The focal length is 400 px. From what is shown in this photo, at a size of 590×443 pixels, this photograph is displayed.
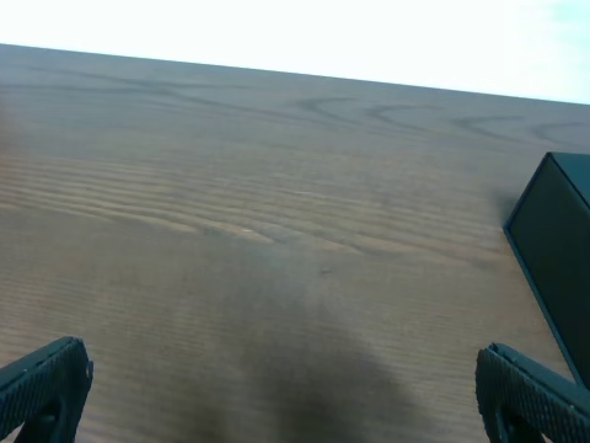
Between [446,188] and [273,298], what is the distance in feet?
0.712

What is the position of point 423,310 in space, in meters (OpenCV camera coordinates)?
(0.091, 0.063, 0.286)

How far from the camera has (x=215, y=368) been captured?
24.2cm

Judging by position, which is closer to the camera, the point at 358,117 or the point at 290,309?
the point at 290,309

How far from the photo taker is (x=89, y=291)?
0.277m

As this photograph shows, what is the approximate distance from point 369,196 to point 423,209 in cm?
5.0

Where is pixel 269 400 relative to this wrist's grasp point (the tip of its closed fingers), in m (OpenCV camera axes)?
(-0.011, 0.070, 0.135)

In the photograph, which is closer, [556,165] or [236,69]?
[556,165]

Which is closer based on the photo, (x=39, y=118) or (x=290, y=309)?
(x=290, y=309)

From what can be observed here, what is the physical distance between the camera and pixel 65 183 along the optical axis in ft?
1.183

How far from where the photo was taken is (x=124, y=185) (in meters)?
0.365

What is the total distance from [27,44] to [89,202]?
0.426m

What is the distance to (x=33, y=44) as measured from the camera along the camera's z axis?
1.955ft

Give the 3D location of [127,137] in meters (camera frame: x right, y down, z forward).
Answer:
(-0.181, -0.091, 0.426)

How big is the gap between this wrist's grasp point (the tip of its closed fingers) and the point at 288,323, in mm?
178

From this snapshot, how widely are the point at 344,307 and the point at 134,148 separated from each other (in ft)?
0.903

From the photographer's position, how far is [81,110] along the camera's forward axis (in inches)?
18.27

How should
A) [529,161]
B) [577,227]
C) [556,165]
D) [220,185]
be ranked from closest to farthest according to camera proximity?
[577,227]
[556,165]
[220,185]
[529,161]

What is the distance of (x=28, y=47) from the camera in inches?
23.28

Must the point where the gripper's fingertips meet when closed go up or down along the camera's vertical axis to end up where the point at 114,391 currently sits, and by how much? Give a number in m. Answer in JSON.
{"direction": "down", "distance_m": 0.065}

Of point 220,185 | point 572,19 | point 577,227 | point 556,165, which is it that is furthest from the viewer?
point 572,19

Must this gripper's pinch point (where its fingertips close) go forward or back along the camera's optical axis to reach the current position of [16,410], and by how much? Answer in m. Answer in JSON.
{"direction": "back", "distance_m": 0.025}

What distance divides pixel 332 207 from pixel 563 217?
17.4 cm

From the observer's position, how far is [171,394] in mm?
228

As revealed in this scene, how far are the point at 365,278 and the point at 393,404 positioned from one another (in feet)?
0.310

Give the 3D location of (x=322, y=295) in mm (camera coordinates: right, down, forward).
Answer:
(20, 54, 289)

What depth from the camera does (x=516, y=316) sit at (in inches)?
11.34
